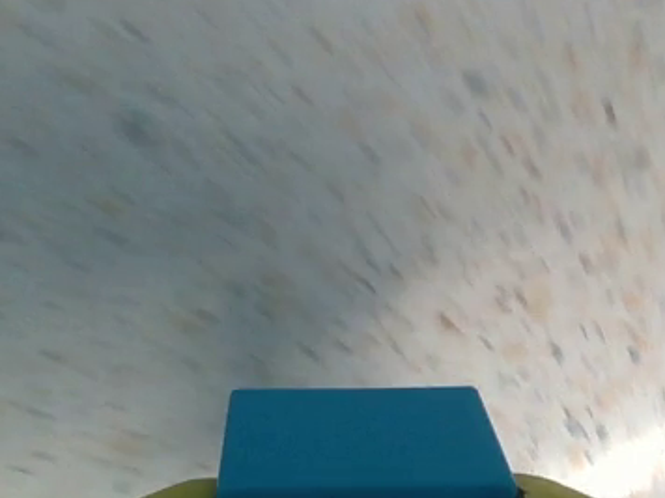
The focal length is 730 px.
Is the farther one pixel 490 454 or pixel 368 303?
pixel 368 303

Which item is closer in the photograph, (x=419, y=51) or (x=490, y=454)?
(x=490, y=454)

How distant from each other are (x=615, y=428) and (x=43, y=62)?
148mm

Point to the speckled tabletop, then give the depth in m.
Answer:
(316,88), 0.154 m

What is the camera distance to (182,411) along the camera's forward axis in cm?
16.2

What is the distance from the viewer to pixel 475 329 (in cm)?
15.8

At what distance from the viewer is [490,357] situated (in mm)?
159

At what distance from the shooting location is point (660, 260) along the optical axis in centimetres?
15.5

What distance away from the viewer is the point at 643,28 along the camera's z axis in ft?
0.494

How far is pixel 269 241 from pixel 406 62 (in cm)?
4.8

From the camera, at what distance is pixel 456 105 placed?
15.4cm

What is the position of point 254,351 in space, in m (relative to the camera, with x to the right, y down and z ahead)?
(-0.017, 0.023, 0.160)

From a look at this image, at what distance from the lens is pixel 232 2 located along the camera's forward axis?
153 mm

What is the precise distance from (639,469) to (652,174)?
2.58 inches

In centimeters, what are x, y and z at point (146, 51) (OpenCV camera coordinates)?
(-3.9, -4.2, 15.5)

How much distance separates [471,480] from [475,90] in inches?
3.82

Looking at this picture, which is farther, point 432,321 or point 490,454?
point 432,321

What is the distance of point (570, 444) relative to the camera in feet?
0.524
